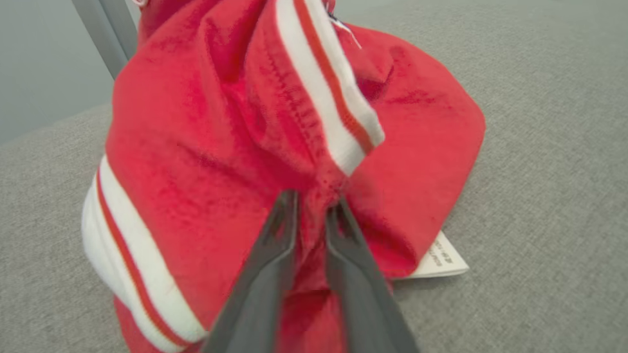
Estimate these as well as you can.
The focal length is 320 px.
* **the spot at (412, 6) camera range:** 0.386 m
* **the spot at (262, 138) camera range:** 0.094 m
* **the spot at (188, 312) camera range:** 0.086 m
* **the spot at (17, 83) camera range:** 0.430 m
